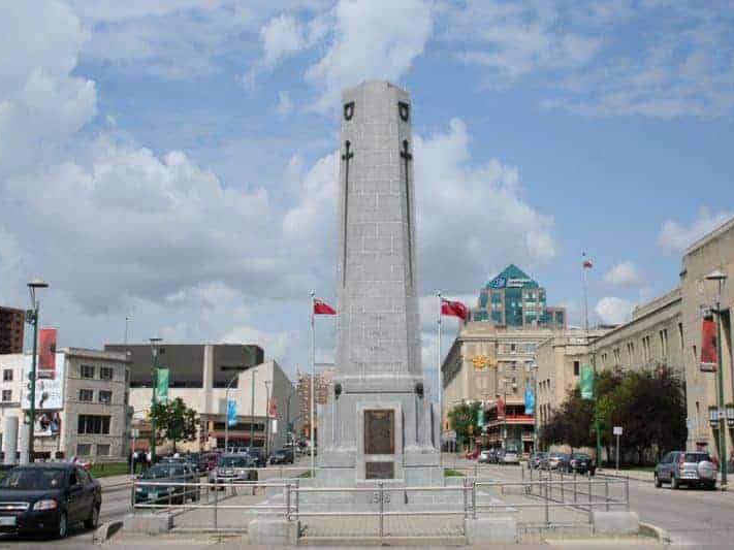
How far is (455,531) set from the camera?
2024 centimetres

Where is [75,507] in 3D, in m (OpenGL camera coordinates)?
(-6.81, -5.43, -22.33)

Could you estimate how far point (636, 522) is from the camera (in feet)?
65.7

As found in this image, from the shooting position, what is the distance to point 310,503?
87.4 feet

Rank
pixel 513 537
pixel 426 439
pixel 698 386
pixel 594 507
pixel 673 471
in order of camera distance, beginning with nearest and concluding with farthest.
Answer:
pixel 513 537 → pixel 594 507 → pixel 426 439 → pixel 673 471 → pixel 698 386

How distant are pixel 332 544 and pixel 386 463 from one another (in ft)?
28.5

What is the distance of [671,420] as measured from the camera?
2642 inches

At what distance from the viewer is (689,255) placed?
66.0 m

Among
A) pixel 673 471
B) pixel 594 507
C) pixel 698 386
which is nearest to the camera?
pixel 594 507

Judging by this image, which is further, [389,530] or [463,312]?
[463,312]

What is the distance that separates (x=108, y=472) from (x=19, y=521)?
48218 mm

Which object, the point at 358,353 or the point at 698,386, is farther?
the point at 698,386

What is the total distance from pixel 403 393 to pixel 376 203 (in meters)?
5.99

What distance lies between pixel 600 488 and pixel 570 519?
6.30 m

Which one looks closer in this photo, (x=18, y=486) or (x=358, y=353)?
(x=18, y=486)

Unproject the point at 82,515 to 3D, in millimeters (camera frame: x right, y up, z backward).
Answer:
(-6826, -5763, -22877)

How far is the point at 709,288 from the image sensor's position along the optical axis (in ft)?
204

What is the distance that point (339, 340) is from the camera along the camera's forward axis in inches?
1179

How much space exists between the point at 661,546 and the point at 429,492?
31.2 feet

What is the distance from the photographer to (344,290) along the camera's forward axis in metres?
29.9

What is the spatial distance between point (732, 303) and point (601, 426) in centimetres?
1621

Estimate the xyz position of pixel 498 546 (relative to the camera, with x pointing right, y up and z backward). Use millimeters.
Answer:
(2513, -5205, -18248)

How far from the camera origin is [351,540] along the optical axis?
19.0 meters
